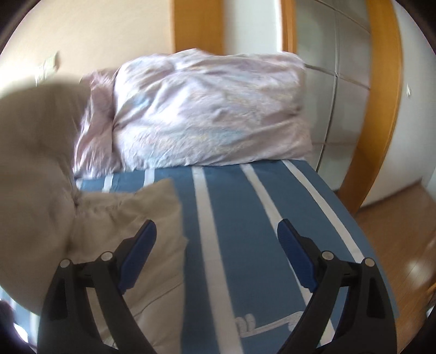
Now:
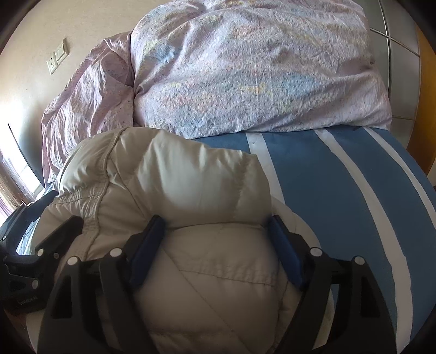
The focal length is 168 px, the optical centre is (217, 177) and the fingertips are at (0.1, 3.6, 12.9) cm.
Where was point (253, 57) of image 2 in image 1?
[201, 116]
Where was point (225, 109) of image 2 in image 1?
[179, 150]
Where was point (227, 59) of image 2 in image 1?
[184, 116]
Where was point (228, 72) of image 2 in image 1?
[183, 126]
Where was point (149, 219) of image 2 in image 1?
[141, 224]
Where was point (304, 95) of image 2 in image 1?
[232, 142]
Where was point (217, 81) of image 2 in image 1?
[175, 131]
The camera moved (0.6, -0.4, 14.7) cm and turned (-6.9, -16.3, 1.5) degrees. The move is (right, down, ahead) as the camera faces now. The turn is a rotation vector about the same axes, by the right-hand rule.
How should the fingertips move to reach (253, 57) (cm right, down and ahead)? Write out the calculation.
Match in image 1: (201, 116)
Lens distortion: too large to triangulate
Estimated depth ≈ 20.3 cm
Right of the camera ≈ 5.5 cm
Down from the camera ≈ -18.4 cm
From the fingertips = (right, down, depth) - fingertips = (5.5, -18.4, 20.3) - (0.1, 3.6, 12.9) = (5.4, -22.0, 7.4) cm
Would the fingertips close on that exact spot? no
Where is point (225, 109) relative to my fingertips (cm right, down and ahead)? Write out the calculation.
Match in image 1: (179, 150)
Lens distortion: too large to triangulate
Estimated depth ≈ 25.9 cm
Right of the camera ≈ 1.4 cm
Down from the camera ≈ -11.1 cm
From the fingertips = (right, down, depth) - fingertips = (1.4, -11.1, 25.9) - (0.1, 3.6, 12.9) = (1.3, -14.7, 13.0) cm
Would the fingertips close on that exact spot? no
